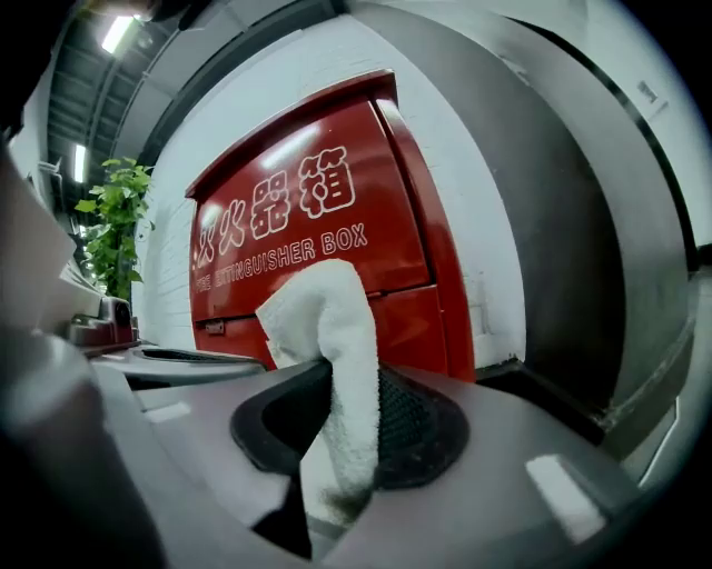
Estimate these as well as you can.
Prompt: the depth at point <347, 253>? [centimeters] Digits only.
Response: 12.2

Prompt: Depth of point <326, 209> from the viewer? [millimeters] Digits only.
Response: 129

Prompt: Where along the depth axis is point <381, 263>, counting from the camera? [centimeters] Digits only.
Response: 11.5

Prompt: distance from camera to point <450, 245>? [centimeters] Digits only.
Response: 10.3

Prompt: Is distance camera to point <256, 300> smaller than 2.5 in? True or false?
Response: false

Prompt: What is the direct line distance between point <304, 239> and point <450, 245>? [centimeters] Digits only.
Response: 11.0

